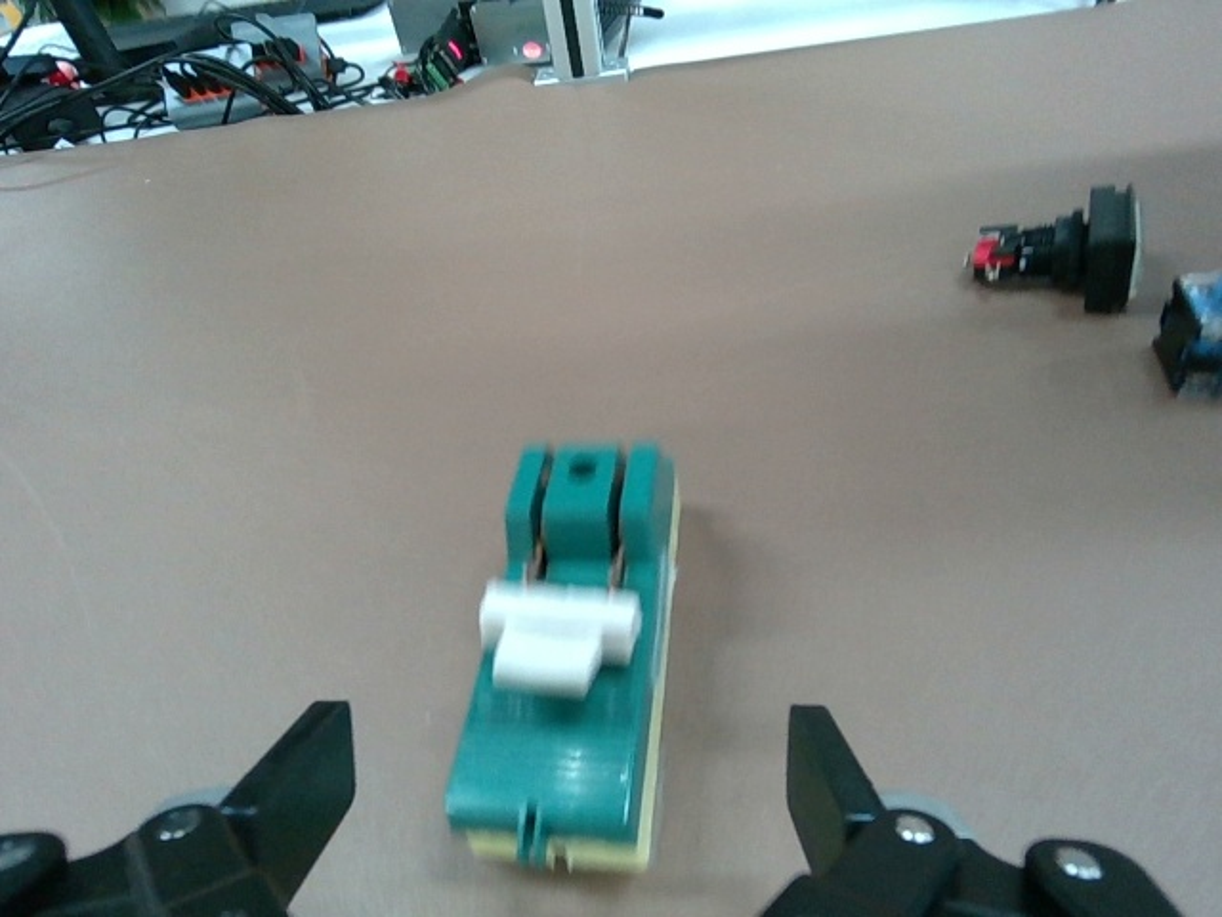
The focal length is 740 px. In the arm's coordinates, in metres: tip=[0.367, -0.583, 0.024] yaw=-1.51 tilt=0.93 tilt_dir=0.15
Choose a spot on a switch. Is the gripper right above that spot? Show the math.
Switch: pixel (564, 669)
Spot straight below the gripper: (571, 750)
Offset right in the image ≈ 0.000 m
Offset up in the image ≈ 0.013 m
Image right, in the arm's axes = (cos(yaw), sin(yaw)) = (cos(-1.51), sin(-1.51)) = (0.061, -0.998)
Image up, in the arm's axes = (-sin(yaw), cos(yaw)) = (0.998, 0.061)
Move = offset right × image right + offset up × image up = 0.000 × (0.061, -0.998) + 0.013 × (0.998, 0.061) = (0.013, 0.001) m
New position = tip + move = (0.367, -0.583) + (0.013, 0.001) = (0.380, -0.582) m
Distance to move = √(0.013² + 0.001²) = 0.013 m
Lined up (within 0.02 m)? 0.013 < 0.02, so yes
